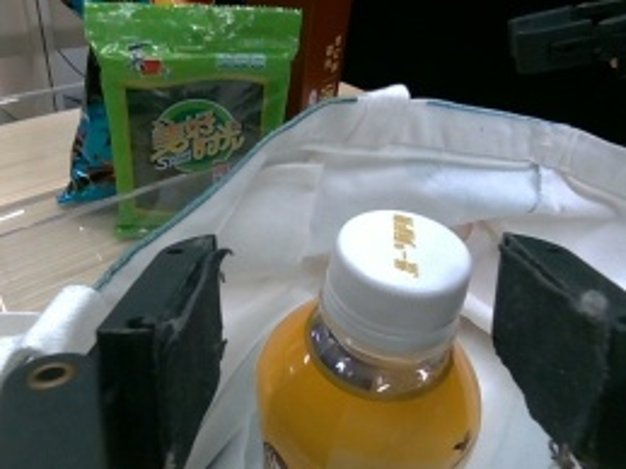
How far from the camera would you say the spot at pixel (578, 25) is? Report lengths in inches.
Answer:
around 11.2 in
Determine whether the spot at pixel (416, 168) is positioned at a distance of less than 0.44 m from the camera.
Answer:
yes
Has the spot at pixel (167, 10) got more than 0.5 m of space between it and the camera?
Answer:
no
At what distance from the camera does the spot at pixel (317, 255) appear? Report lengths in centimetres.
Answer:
around 28.8 cm
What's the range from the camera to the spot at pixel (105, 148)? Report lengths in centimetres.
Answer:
around 35.8 cm
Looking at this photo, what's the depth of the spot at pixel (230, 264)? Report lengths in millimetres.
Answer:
around 268 mm
